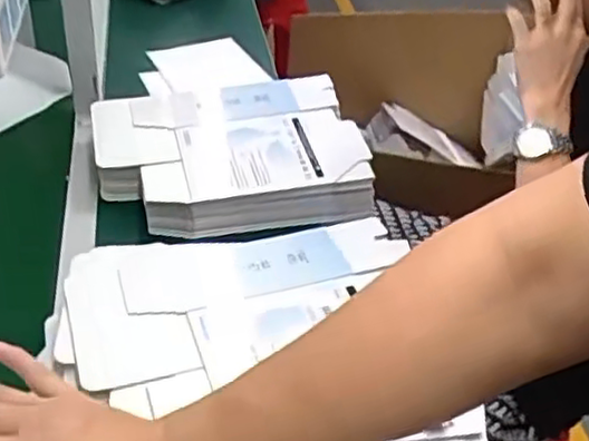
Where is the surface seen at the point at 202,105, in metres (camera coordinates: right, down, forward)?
(-0.135, -0.168, 1.092)

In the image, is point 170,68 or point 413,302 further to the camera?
point 170,68

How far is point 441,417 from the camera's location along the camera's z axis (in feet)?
1.449

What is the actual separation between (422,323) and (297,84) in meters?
0.750

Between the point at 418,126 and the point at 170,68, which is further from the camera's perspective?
the point at 418,126

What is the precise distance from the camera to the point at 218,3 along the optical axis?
61.32 inches

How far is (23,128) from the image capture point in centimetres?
114.3

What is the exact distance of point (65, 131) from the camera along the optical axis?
1.177 m

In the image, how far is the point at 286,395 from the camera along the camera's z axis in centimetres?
44.1

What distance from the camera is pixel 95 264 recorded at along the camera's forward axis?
0.801 meters

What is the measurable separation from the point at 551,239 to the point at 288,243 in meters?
0.475

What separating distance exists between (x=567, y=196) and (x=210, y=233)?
2.117 feet

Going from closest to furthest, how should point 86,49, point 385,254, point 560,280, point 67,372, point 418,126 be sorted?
point 560,280
point 67,372
point 385,254
point 86,49
point 418,126

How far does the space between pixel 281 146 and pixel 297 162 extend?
47 millimetres

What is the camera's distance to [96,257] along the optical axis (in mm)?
814

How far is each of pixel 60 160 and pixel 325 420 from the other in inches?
35.20

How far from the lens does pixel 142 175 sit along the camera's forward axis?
3.246 feet

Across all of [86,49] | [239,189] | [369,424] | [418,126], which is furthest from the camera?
[418,126]

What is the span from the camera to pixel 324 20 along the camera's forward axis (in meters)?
1.758

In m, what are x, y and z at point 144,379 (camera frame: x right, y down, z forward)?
(-0.137, 0.144, 0.687)

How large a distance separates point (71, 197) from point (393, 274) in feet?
2.348

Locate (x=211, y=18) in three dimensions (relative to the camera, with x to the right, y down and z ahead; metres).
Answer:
(-0.173, -0.420, 1.550)

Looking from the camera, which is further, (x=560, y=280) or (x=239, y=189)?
(x=239, y=189)
